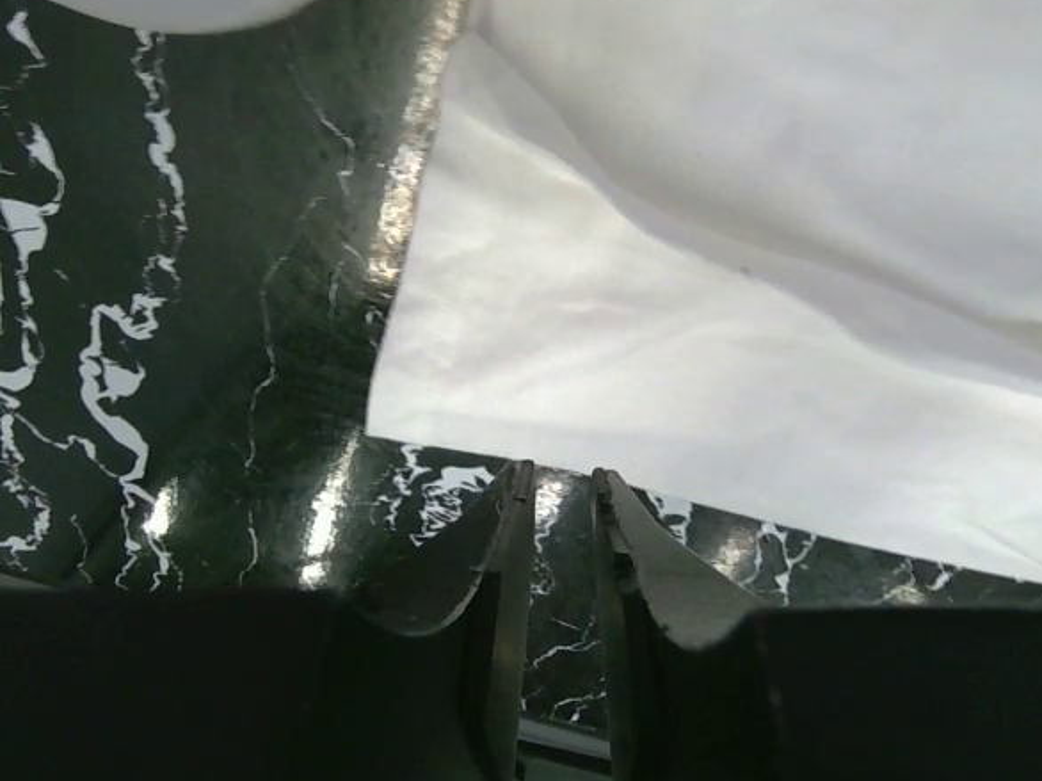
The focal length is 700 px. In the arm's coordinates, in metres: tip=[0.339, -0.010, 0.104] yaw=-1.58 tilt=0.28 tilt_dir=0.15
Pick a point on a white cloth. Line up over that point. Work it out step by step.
White cloth: at (776, 239)
Spot straight below the gripper: (577, 312)
Error right in the picture: about 0.060 m
Error up in the picture: about 0.022 m
Picture right, in the arm's axes = (cos(yaw), sin(yaw)) = (cos(-1.58), sin(-1.58)) = (-0.009, -1.000)
Picture up, in the arm's axes = (-sin(yaw), cos(yaw)) = (1.000, -0.009)
Move = error right * picture right + error up * picture up = 0.060 * (-0.009, -1.000) + 0.022 * (1.000, -0.009) = (0.021, -0.060) m
Goal = tip + move = (0.339, -0.010) + (0.021, -0.060) = (0.360, -0.070) m
Distance to move = sqrt(0.021^2 + (-0.060)^2) = 0.064 m
Lined up before moving (within 0.02 m)? 0.064 >= 0.02, so no
